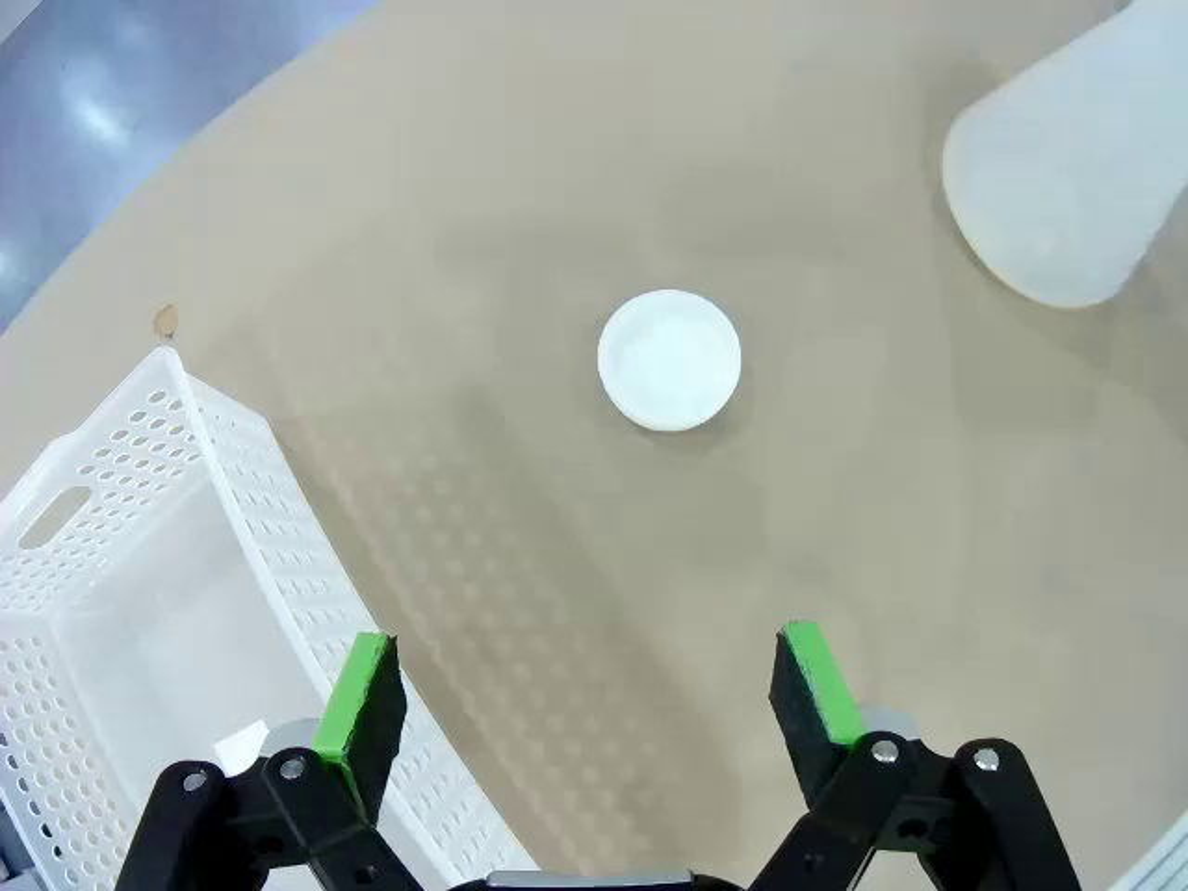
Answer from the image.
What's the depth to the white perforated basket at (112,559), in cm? approximately 26.7 cm
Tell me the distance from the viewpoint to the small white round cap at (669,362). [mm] approximately 249 mm
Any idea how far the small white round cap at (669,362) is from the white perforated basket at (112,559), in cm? approximately 27.6 cm
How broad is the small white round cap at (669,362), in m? approximately 0.054 m
